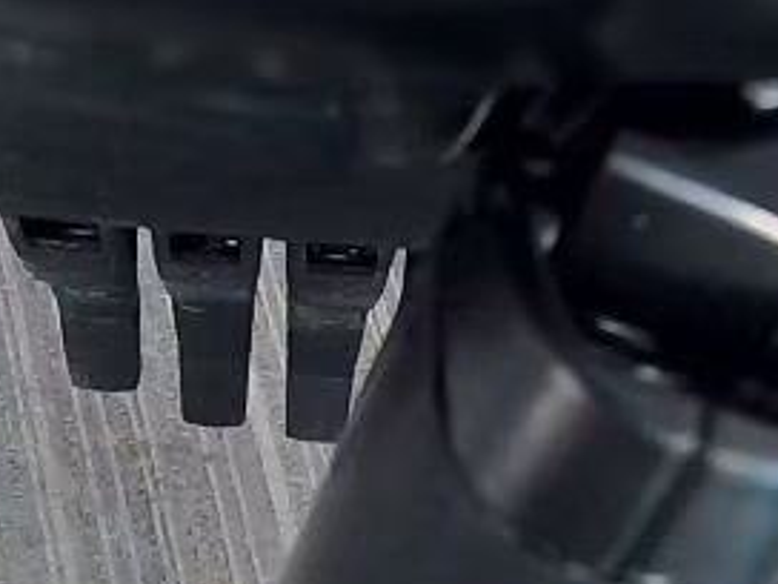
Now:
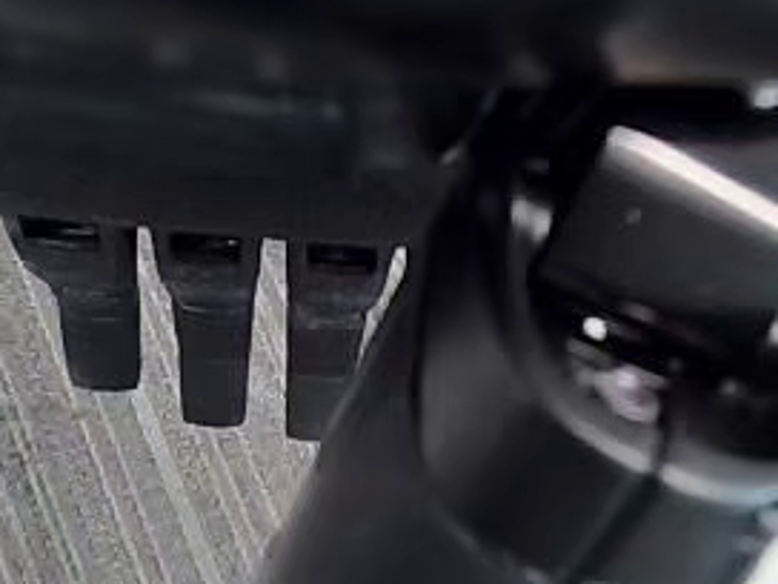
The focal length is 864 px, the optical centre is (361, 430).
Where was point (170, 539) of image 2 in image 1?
out of view
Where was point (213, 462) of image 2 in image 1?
hidden
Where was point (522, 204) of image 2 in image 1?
on the gripper
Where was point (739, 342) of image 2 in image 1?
on the gripper
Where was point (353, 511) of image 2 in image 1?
on the gripper
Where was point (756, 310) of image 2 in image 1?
on the gripper
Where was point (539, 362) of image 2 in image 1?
on the gripper
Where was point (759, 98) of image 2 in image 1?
on the gripper
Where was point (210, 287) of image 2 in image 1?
on the gripper
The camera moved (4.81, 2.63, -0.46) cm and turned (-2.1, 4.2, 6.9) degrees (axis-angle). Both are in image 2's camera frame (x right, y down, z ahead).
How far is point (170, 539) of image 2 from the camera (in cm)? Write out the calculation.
Match in image 1: out of view, so can't triangulate
Depth ≈ 64.0 cm
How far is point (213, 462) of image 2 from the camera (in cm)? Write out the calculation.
Match in image 1: hidden, so can't triangulate
Depth ≈ 66.7 cm
